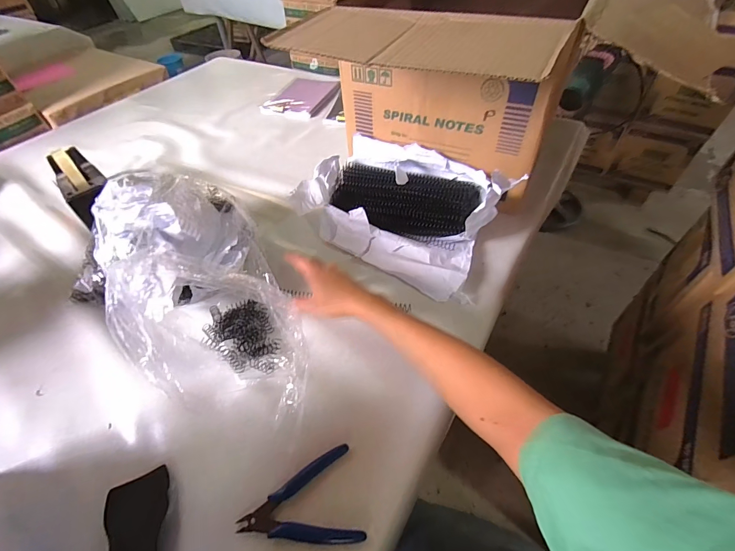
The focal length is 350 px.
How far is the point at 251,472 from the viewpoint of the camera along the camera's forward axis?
0.38 m

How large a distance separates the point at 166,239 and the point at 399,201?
0.35m

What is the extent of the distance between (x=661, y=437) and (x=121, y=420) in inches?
32.94

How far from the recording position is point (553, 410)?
0.30 m

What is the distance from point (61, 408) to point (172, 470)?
0.19 m

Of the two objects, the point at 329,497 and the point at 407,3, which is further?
the point at 407,3

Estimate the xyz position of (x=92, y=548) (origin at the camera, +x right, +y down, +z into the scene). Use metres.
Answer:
(-0.263, 0.260, 0.336)

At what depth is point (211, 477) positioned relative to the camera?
37.5 cm

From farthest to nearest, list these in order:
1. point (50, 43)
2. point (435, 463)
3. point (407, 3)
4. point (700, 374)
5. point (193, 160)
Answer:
1. point (50, 43)
2. point (435, 463)
3. point (193, 160)
4. point (407, 3)
5. point (700, 374)

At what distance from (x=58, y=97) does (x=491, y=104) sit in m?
1.80

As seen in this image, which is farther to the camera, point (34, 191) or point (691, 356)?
point (34, 191)

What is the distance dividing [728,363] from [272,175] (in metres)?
0.84

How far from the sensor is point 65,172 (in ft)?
1.95

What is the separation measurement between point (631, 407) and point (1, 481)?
1.07 m

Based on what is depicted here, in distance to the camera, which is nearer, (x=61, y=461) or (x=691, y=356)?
(x=61, y=461)

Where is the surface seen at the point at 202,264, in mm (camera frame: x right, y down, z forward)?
(-224, -16, 471)

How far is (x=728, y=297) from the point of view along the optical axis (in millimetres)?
592

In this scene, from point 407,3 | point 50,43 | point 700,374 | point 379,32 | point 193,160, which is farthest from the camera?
point 50,43

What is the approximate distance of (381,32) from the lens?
427 mm

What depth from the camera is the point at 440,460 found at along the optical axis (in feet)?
3.51

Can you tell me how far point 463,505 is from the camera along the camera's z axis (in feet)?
3.34

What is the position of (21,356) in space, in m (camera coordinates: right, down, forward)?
(-0.502, 0.117, 0.501)

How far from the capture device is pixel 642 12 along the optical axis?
1.564 feet
